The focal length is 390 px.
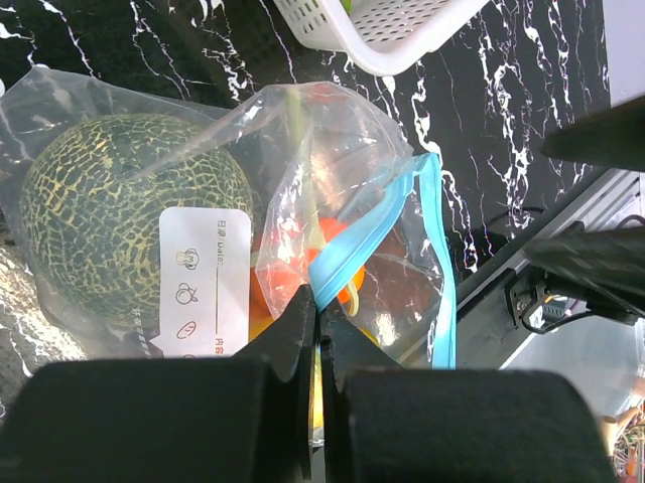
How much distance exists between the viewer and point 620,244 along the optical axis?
0.439ft

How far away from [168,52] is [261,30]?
76 mm

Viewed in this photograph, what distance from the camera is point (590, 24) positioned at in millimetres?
550

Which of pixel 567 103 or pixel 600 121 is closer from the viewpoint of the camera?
pixel 600 121

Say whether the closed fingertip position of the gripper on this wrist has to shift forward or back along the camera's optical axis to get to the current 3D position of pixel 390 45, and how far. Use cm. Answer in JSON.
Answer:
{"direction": "forward", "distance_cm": 11.4}

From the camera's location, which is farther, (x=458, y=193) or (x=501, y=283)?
(x=501, y=283)

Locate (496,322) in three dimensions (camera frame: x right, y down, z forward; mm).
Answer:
(235, 106, 533)

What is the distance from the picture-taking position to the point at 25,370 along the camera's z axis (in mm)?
259

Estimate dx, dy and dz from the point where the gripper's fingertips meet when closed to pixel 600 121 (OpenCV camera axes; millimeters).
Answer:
(121, -73, 19)

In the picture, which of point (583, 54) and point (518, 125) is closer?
point (518, 125)

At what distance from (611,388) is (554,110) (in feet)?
1.959

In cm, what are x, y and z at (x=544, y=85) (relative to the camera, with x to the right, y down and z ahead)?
(29.2, -21.2, 51.5)

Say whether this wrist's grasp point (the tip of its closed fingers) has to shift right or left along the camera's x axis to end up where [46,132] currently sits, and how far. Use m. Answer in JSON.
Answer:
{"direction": "left", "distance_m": 0.174}

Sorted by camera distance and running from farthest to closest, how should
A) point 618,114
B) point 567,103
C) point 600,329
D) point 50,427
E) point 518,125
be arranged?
point 600,329, point 567,103, point 518,125, point 618,114, point 50,427

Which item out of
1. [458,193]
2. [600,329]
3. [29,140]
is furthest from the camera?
[600,329]

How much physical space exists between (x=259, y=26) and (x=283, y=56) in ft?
0.093

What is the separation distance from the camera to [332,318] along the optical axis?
0.107 m

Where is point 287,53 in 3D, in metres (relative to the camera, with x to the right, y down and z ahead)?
(-0.030, -0.158, 0.322)

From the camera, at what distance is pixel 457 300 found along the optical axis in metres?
0.490

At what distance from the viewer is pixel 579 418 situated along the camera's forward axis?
3.1 cm

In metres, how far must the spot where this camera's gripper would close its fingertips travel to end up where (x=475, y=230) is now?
0.386

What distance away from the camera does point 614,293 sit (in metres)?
0.153

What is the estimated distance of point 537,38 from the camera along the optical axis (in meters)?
0.492

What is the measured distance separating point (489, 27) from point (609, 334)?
0.622m

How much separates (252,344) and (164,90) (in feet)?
0.823

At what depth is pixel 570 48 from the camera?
1.750ft

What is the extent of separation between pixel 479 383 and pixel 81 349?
1.019ft
